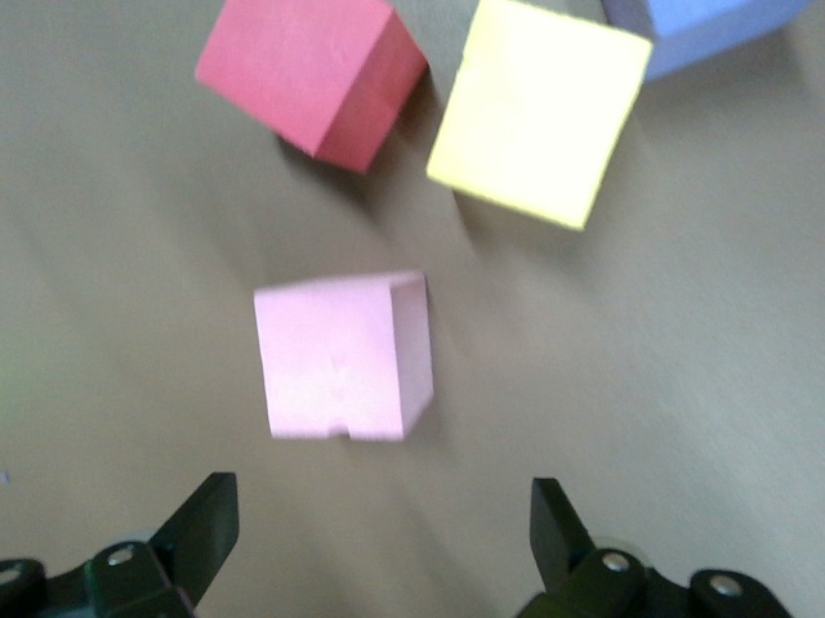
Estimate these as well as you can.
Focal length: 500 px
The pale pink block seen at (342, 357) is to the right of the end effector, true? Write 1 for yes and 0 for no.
0
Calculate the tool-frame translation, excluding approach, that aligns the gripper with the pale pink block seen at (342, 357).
It's 0.019 meters to the left and 0.042 meters up.
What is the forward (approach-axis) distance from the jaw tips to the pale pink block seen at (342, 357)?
About 0.040 meters along the axis.
